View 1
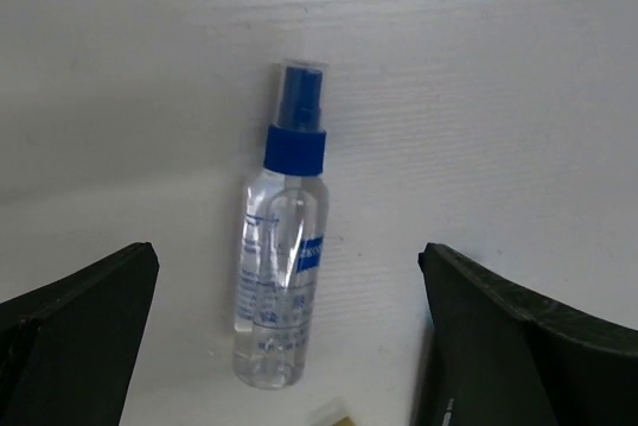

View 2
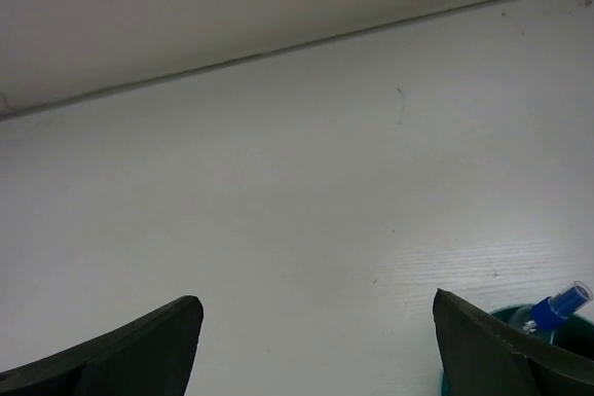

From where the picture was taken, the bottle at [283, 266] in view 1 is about 0.18 m away.
